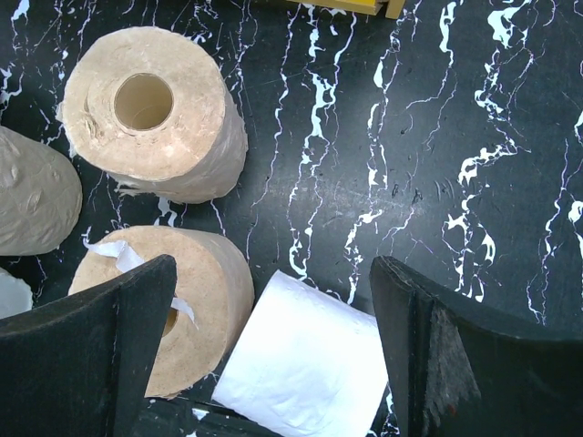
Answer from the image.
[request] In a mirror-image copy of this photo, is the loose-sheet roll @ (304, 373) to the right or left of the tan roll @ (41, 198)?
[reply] left
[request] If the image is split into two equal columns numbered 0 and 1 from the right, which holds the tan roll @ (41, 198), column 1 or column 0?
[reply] column 1
